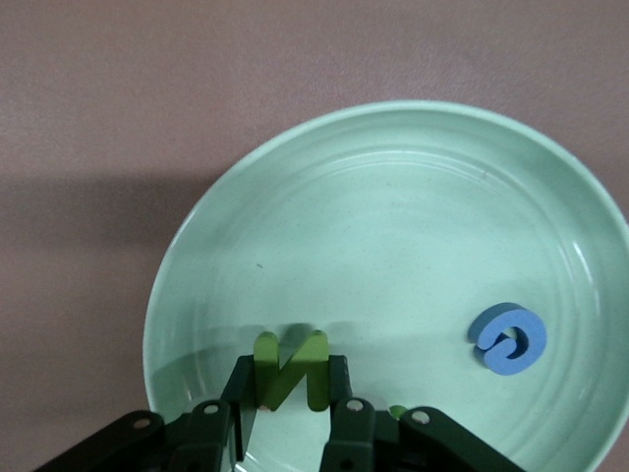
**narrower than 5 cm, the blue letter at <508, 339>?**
yes

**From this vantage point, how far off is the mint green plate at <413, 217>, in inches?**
The range from the camera to the mint green plate at <413, 217> is 6.2 in.

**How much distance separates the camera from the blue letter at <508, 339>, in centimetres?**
Relative to the camera, the blue letter at <508, 339> sits at a depth of 16.4 cm.

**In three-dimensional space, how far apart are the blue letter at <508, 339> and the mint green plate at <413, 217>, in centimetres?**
The distance from the blue letter at <508, 339> to the mint green plate at <413, 217> is 6.8 cm.

